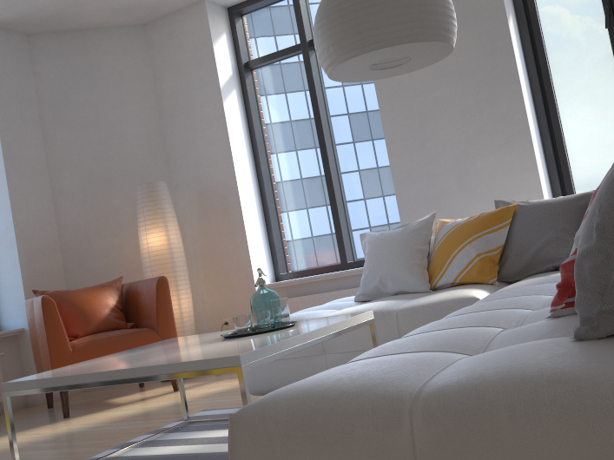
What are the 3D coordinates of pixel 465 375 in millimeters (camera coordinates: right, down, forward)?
(296, 272, 1465)

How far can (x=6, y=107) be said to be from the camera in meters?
5.94

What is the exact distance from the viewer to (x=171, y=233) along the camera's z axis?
5969mm

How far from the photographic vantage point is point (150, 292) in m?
5.27

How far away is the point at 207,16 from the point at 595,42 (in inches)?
117

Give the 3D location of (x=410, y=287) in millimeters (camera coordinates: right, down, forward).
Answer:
(566, 317, 4283)

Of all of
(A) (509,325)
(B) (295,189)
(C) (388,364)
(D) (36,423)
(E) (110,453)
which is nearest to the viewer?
(C) (388,364)

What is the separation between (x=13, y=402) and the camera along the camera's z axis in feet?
18.6

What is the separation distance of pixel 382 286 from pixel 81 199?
3029 millimetres

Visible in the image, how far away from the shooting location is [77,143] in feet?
20.7

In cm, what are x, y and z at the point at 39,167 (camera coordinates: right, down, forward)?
(-217, -50, 614)

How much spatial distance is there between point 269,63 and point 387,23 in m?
3.69

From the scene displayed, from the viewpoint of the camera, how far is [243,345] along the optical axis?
2.71 meters

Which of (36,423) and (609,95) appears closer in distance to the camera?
(36,423)

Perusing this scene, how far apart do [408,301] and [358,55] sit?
1.34m

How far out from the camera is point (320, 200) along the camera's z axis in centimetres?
640

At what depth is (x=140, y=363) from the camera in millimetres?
2694

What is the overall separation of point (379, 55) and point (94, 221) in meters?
3.84

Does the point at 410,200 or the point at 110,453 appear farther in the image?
the point at 410,200

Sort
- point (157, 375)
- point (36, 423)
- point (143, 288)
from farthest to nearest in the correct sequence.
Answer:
point (143, 288) > point (36, 423) > point (157, 375)

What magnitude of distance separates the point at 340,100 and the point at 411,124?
93cm

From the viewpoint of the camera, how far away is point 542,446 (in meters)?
1.30

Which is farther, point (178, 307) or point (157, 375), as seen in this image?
point (178, 307)
